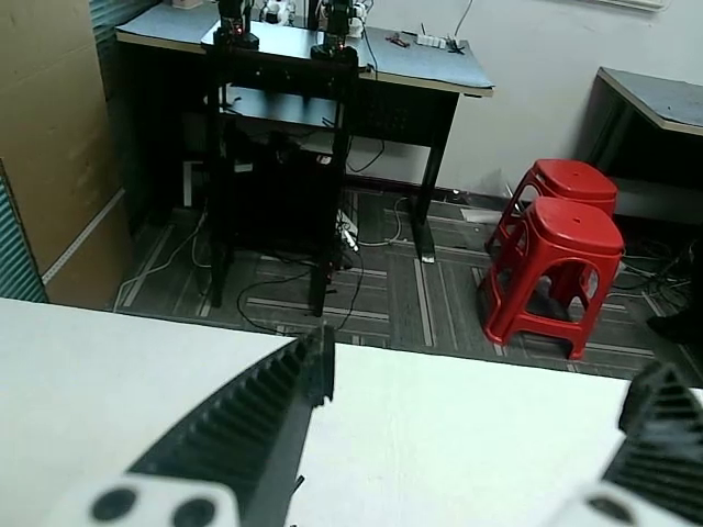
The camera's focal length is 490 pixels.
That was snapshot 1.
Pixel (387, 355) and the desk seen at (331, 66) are 0.82 m apart.
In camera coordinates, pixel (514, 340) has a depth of 1.73 m.
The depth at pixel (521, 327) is 1.68 m.
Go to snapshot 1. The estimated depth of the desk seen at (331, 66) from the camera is 1.17 m.
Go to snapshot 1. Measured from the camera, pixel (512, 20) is 1.96 m away.
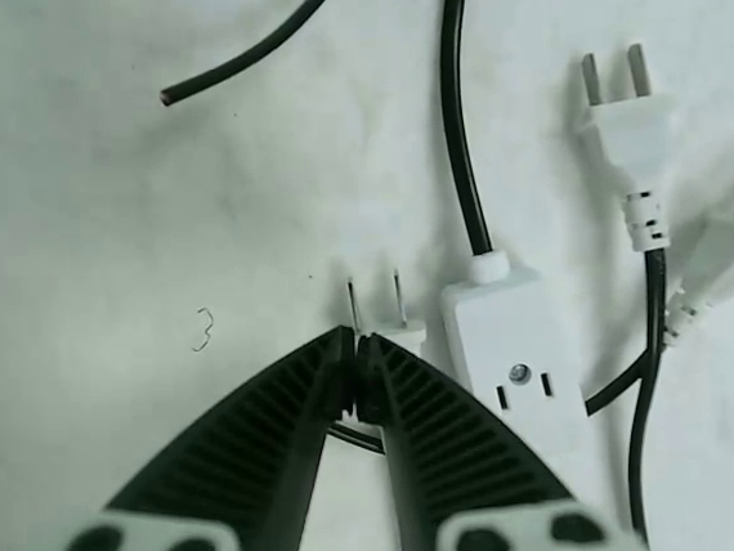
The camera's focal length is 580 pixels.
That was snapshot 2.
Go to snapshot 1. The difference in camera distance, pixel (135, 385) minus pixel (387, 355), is -0.08 m.
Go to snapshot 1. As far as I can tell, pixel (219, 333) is 0.58 m from the camera.
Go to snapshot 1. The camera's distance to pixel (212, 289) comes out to 1.65 m.
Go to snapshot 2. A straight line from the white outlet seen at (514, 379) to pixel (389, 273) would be 0.05 m long.
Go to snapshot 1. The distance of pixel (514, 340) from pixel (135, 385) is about 1.45 m.
